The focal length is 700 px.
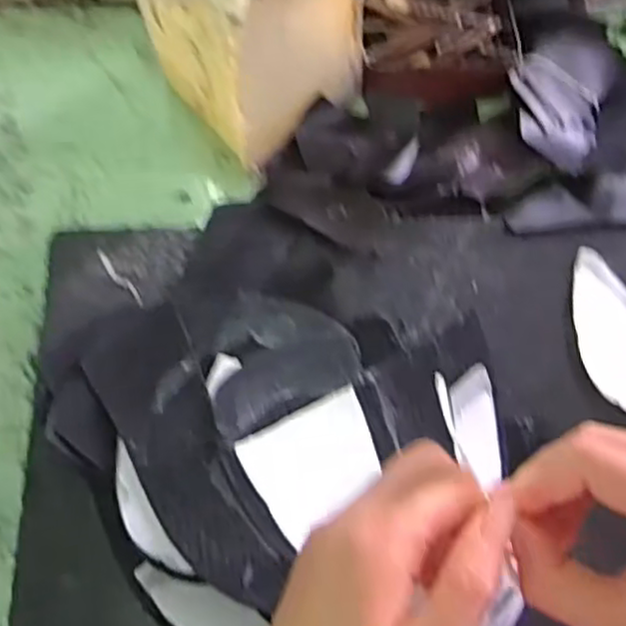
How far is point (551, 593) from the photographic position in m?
0.25

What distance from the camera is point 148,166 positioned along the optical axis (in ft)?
1.74

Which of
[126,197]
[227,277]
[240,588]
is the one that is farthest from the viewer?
[126,197]

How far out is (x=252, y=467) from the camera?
39.6cm

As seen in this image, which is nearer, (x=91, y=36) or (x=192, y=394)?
(x=192, y=394)

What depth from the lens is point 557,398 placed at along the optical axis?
0.45m

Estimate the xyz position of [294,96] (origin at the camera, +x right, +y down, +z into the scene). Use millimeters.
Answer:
(-13, -157, 493)

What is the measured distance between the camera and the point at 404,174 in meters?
0.51

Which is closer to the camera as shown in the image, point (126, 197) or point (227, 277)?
point (227, 277)

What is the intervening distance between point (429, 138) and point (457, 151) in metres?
0.03

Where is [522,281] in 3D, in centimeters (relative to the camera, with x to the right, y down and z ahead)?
(14.7, -2.3, 47.4)

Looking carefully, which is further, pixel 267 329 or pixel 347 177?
pixel 347 177

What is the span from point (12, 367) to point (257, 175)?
211 mm

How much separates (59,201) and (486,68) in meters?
0.34

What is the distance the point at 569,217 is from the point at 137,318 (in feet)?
1.02

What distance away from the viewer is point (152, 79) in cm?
55.1

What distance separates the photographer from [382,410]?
15.96 inches

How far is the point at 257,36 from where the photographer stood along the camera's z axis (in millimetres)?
411

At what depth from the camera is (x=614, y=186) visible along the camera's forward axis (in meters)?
0.52

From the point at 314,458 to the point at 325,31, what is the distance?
279 millimetres

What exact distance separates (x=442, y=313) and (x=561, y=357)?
0.09 meters

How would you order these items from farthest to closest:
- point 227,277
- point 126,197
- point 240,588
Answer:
point 126,197 → point 227,277 → point 240,588

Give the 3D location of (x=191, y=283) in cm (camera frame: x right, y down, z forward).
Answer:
(-8.0, -2.2, 47.3)
